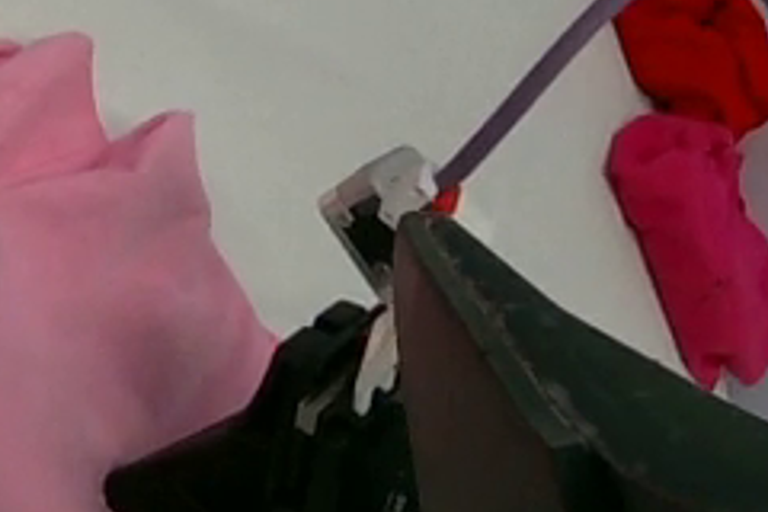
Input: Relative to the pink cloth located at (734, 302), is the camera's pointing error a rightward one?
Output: no
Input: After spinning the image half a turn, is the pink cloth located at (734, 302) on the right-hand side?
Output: no
